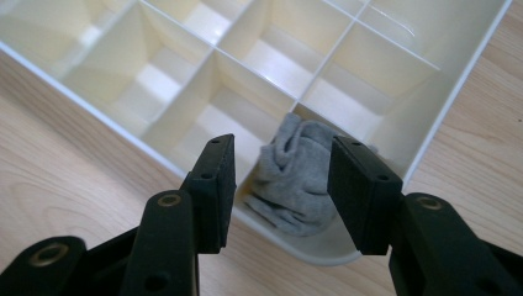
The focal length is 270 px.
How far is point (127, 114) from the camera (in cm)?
19.2
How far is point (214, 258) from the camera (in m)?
0.176
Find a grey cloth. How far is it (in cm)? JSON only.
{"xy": [289, 199], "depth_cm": 14.6}
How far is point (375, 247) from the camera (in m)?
0.075
